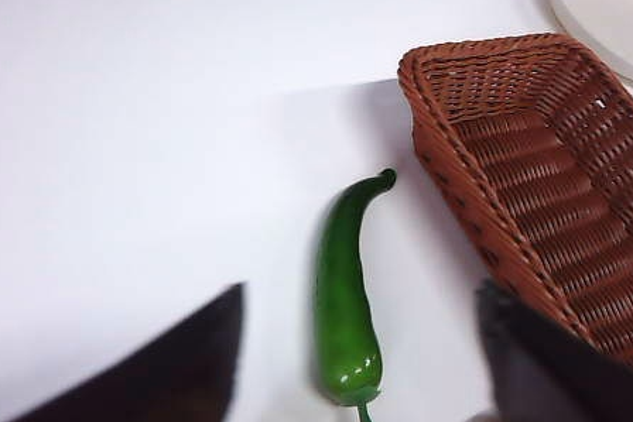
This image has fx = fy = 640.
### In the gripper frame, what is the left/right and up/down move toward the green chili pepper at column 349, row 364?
Shift 0.6 centimetres to the left and 11.9 centimetres down.

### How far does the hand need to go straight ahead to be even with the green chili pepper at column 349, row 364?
13.7 centimetres more.

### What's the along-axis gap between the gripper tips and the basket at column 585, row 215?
About 30.0 centimetres along the axis.

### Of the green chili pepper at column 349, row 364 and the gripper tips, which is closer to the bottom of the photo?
The green chili pepper at column 349, row 364 is nearer the bottom of the photo than the gripper tips.

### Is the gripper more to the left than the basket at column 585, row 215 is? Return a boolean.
true

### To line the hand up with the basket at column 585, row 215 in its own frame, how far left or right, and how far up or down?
The alignment correction needed for the basket at column 585, row 215 in the gripper frame is 15.7 centimetres to the right and 11.4 centimetres down.

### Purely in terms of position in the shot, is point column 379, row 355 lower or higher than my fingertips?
In the shot, point column 379, row 355 appears lower than the fingertips.

